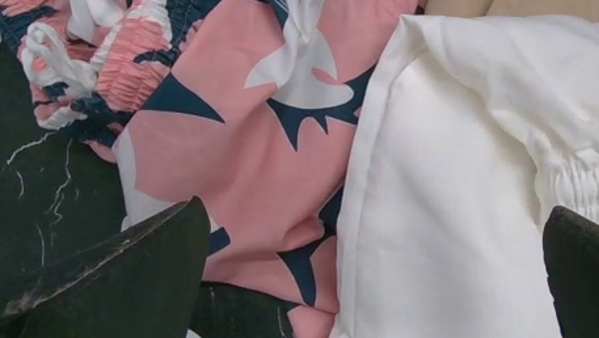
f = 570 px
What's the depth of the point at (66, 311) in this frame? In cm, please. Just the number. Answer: 9.0
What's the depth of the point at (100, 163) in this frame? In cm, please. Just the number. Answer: 34.5
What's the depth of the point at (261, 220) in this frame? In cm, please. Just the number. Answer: 30.2
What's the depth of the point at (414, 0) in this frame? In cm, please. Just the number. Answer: 32.0
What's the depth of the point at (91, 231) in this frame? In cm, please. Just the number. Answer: 33.8
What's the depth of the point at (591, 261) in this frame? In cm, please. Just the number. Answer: 10.8
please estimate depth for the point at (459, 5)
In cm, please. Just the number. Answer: 31.3
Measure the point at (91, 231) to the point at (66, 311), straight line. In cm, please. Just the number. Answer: 26.1
